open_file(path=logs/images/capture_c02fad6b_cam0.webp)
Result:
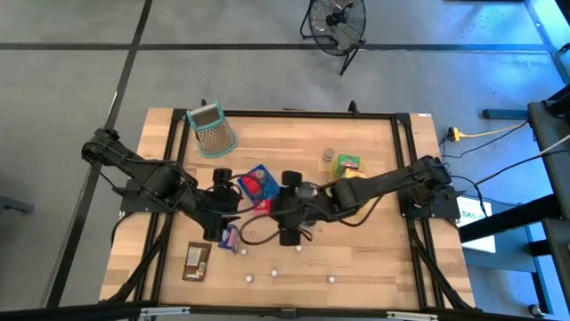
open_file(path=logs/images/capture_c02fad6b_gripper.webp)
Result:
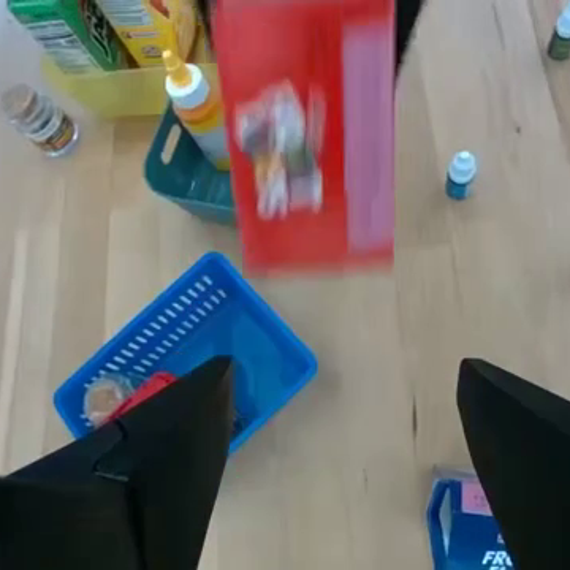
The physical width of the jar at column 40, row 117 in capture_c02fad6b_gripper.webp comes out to 1.5 inches.
